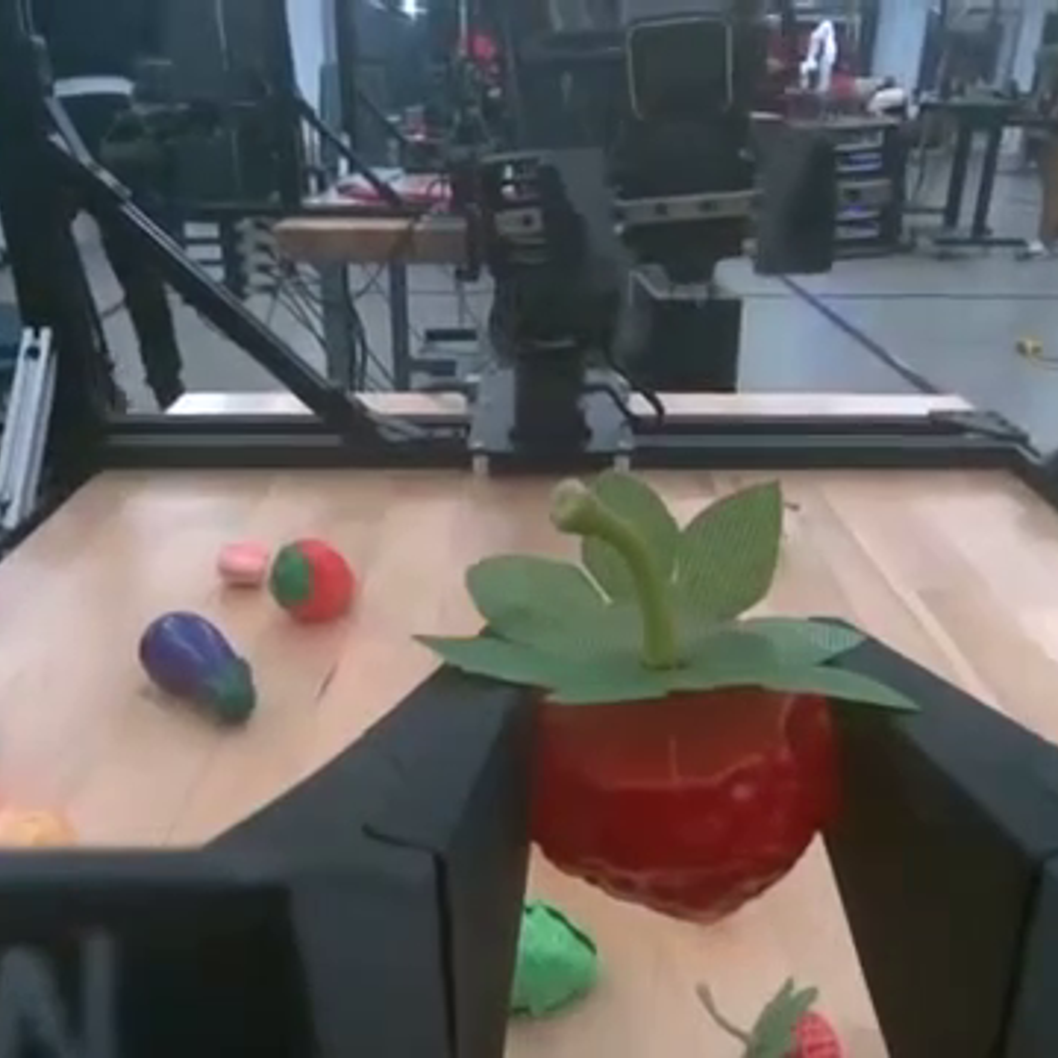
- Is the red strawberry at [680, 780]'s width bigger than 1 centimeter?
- yep
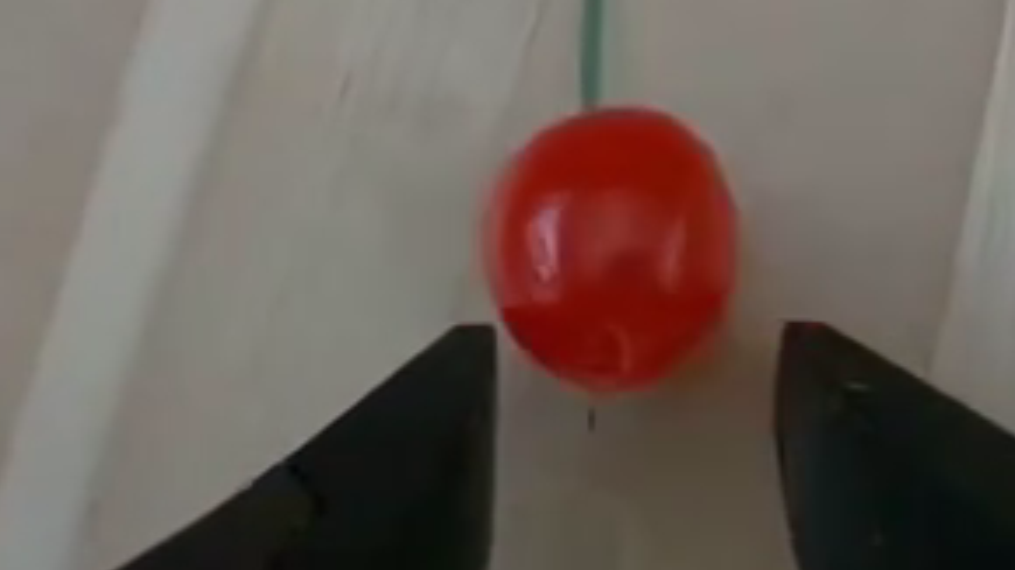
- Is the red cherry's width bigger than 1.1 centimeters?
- yep
